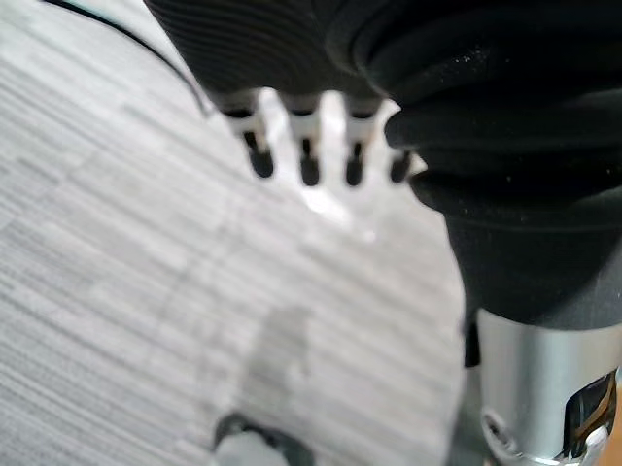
[request] camera to the point at (56, 169) distance pls
A rough figure will do.
[reply] Roughly 22 in
[request] Is the point at (112, 263) less than 10 in from the camera? Return a boolean.
[reply] False
[request] If you measured from the camera, how much farther would the point at (241, 218) be than the point at (30, 372)? A rough figure will do.
[reply] Roughly 8 in
[request] So how far is the point at (88, 332) from the point at (30, 372)? A rough figure will do.
[reply] Roughly 4 in
[request] Check whether the distance from the camera to the point at (138, 401) is below 14 in. Return a boolean.
[reply] False
[request] Estimate the distance between the camera and the point at (218, 382). A rough figure will do.
[reply] Roughly 21 in
[request] How far from the camera would you say the point at (88, 332) is? A rough figure will do.
[reply] Roughly 20 in
[request] For the log: distance between the point at (56, 169) and the point at (241, 218)? A rough figure will do.
[reply] Roughly 14 in
